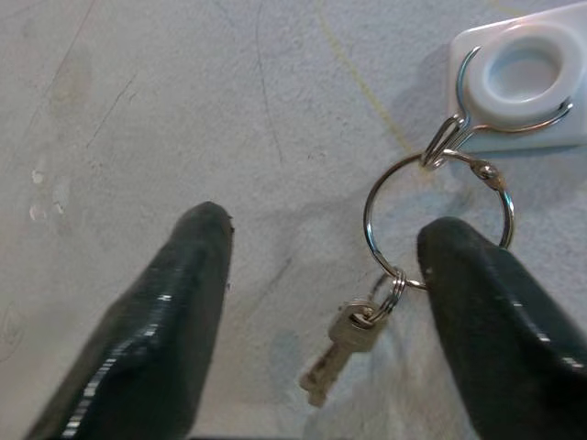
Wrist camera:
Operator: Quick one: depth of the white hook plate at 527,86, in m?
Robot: Approx. 0.110 meters
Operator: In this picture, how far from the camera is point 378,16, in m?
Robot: Approx. 0.148 meters
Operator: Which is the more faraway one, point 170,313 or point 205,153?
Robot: Point 205,153
